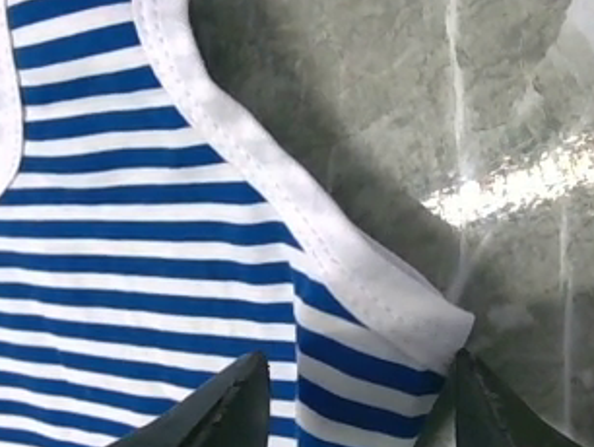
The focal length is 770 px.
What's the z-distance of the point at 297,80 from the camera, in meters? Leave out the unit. 0.169
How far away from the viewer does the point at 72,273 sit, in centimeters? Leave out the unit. 21.9
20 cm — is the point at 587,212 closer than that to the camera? Yep.
